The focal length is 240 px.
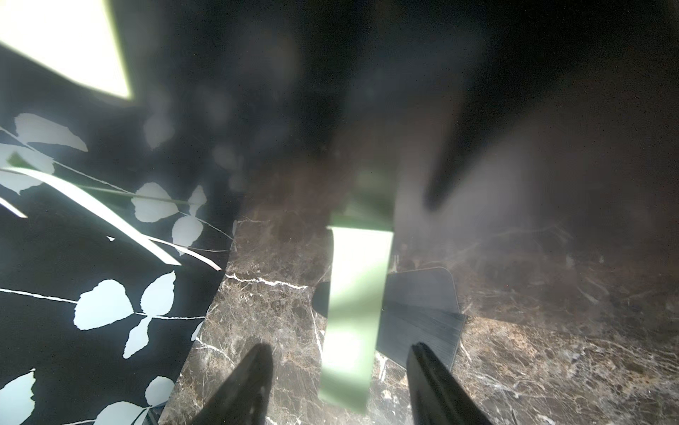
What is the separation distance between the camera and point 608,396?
26.2 centimetres

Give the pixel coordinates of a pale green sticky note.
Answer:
(355, 294)

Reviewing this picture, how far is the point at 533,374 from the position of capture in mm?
296

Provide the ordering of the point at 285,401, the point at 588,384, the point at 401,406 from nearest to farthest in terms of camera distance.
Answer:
the point at 588,384, the point at 401,406, the point at 285,401

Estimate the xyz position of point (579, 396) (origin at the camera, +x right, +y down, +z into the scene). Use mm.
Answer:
(280, 192, 272)

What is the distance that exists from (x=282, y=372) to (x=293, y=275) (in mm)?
174

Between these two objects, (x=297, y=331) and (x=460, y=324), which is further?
(x=297, y=331)

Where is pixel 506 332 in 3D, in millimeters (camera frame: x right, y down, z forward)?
(233, 146, 323)

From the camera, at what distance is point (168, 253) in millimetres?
585

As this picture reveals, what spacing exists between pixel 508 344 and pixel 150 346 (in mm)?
761

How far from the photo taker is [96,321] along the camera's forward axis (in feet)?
1.643

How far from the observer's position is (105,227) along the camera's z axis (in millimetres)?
489

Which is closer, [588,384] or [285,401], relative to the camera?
[588,384]

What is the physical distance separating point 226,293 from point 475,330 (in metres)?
0.563

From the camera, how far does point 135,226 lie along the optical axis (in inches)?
20.89

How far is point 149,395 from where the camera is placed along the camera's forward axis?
24.23 inches

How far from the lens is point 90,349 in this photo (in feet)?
1.649

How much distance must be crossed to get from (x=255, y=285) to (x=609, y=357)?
1.962 feet
